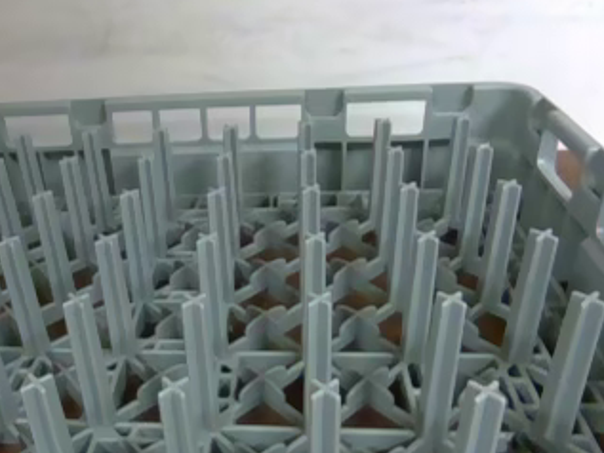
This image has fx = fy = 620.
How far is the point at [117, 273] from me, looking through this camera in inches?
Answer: about 12.6 inches
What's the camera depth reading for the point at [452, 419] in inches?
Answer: about 12.2 inches
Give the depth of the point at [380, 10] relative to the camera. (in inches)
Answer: about 22.4 inches
